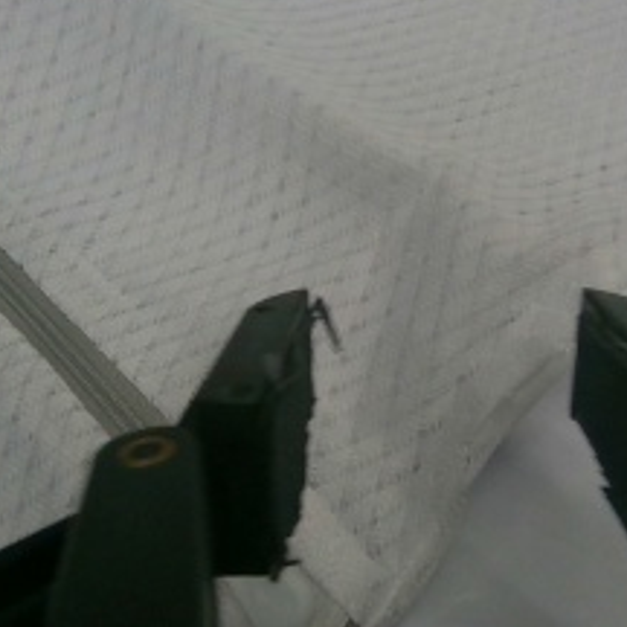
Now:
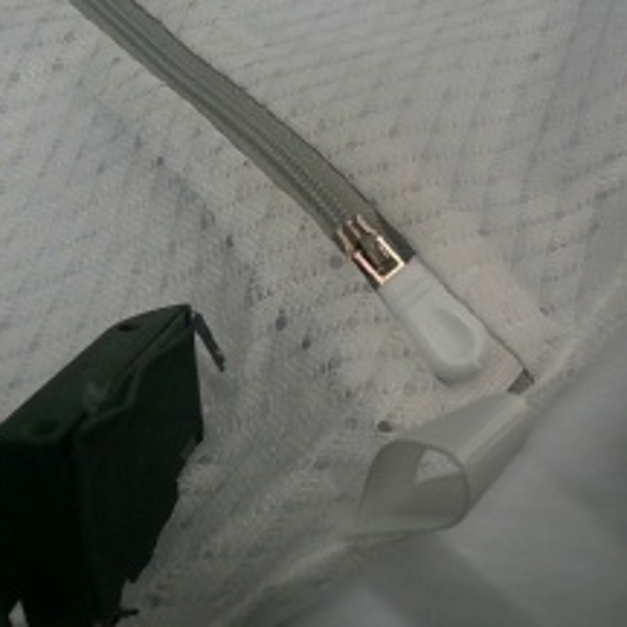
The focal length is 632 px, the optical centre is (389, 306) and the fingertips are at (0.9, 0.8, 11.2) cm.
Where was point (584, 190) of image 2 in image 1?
[407, 430]
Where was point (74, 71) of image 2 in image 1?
out of view
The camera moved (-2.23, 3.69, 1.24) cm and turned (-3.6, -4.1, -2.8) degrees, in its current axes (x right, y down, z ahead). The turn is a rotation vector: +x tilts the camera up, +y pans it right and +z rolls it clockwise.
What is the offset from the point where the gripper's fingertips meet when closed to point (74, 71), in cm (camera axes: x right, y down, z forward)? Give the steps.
Same point in image 1: out of view, so can't triangulate
Depth ≈ 13.9 cm
Right of the camera = (x − centre x) × depth ÷ focal length = (74 − 389) × 13.9 ÷ 632 = -6.9 cm
Down from the camera = (y − centre y) × depth ÷ focal length = (71 − 306) × 13.9 ÷ 632 = -5.2 cm
From the fingertips = (right, down, depth) − fingertips = (-6.9, -5.2, 13.9) − (0.9, 0.8, 11.2) = (-7.8, -6.0, 2.7) cm
Between the fingers? no
